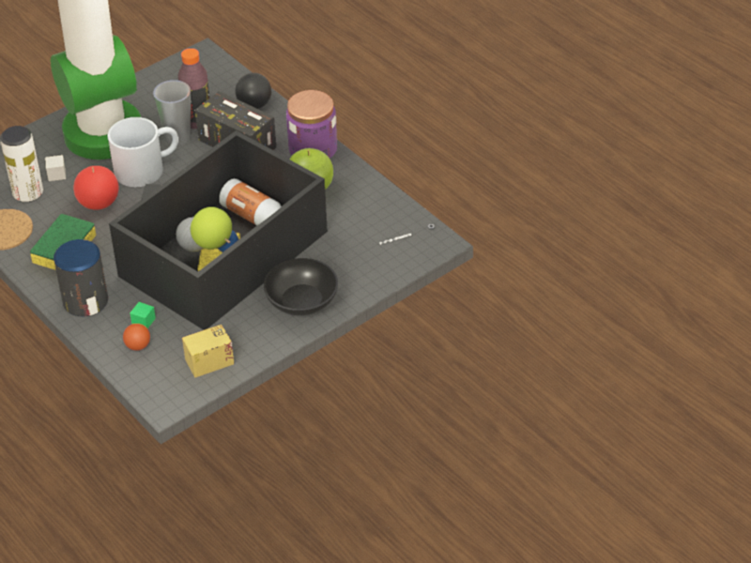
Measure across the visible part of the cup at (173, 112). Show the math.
Real size ≈ 5.4 cm
Edge pixels: (159, 112), (190, 112)
Size in pixels = 190 − 159 = 31 px
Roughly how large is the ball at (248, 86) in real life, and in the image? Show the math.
Real size ≈ 6.4 cm
Edge pixels: (237, 81), (269, 96)
Size in pixels = √((269 − 237)² + (96 − 81)²) = 35 px
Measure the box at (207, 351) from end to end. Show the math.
Real size ≈ 7.7 cm
Edge pixels: (185, 359), (231, 343)
Size in pixels = √((231 − 185)² + (359 − 343)²) = 49 px
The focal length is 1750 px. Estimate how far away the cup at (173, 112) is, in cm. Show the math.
Depth = focal length × real size ÷ size in pixels = 1750 × 5.4 ÷ 31 = 304.8 cm
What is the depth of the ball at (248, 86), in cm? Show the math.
Depth = focal length × real size ÷ size in pixels = 1750 × 6.4 ÷ 35 = 320.0 cm
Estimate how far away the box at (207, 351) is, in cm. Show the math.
Depth = focal length × real size ÷ size in pixels = 1750 × 7.7 ÷ 49 = 275.0 cm
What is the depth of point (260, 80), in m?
3.172
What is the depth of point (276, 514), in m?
3.617
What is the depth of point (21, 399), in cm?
386.1
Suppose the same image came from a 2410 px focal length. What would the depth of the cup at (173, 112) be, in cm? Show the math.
Depth = focal length × real size ÷ size in pixels = 2410 × 5.4 ÷ 31 = 419.8 cm
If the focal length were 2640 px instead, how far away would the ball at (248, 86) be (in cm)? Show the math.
Depth = focal length × real size ÷ size in pixels = 2640 × 6.4 ÷ 35 = 482.7 cm
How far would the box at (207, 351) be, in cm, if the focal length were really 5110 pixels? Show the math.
Depth = focal length × real size ÷ size in pixels = 5110 × 7.7 ÷ 49 = 803.0 cm
